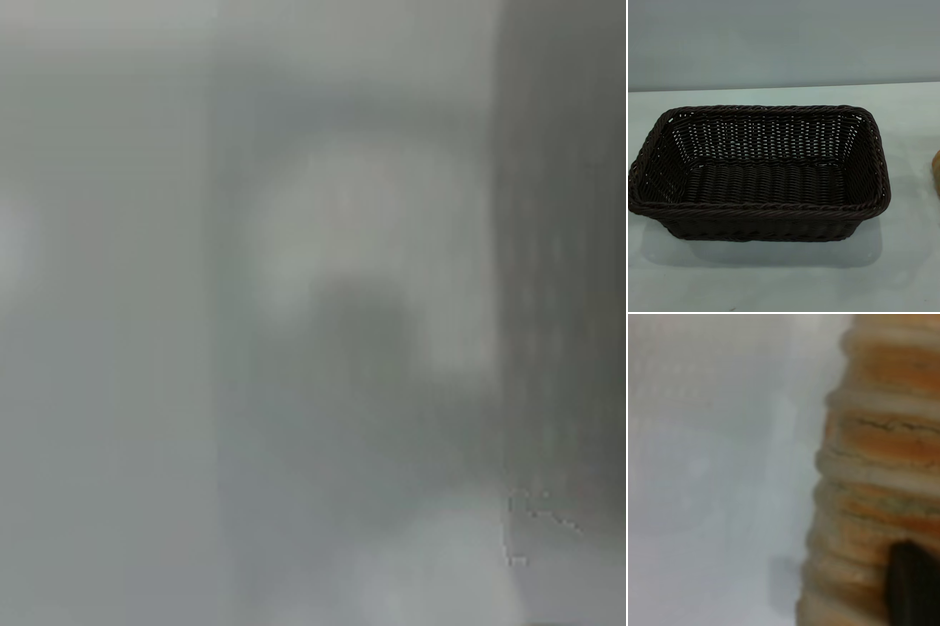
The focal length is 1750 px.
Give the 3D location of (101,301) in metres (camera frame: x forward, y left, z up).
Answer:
(0.414, 0.050, 0.003)

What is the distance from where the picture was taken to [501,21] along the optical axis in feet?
1.383

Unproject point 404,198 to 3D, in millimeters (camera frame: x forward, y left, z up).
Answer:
(420, -22, 27)

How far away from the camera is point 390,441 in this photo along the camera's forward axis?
1.380ft

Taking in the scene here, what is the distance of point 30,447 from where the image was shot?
413mm

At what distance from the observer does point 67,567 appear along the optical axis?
0.414 metres

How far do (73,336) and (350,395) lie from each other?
68mm

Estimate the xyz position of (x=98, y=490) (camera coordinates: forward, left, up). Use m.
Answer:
(0.414, 0.051, -0.042)

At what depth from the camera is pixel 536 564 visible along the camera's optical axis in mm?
424

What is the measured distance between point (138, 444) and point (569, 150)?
0.125 metres

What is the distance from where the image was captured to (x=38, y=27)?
1.351 ft

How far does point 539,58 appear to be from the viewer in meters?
0.423

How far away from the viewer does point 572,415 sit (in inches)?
16.71

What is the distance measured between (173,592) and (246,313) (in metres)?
0.070

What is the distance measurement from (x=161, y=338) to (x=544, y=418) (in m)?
0.094

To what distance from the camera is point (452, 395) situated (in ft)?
1.384

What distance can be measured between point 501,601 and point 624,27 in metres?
0.141

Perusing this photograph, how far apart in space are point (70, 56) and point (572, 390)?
0.144m
